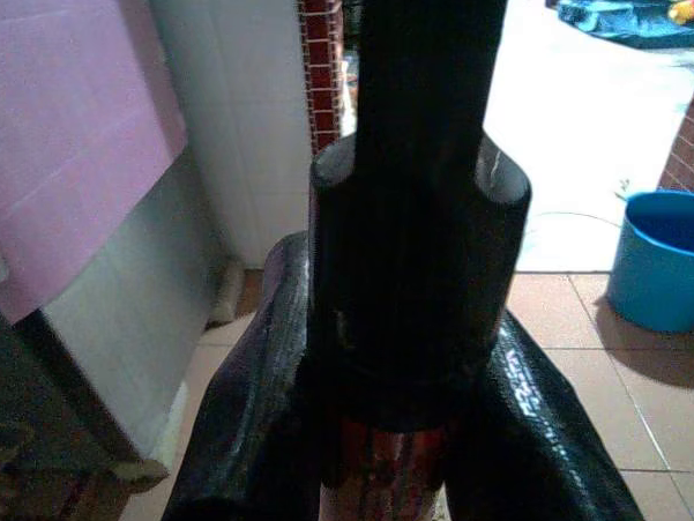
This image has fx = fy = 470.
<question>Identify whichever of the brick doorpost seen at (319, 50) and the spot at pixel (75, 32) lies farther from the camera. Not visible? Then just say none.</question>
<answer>The brick doorpost seen at (319, 50)</answer>
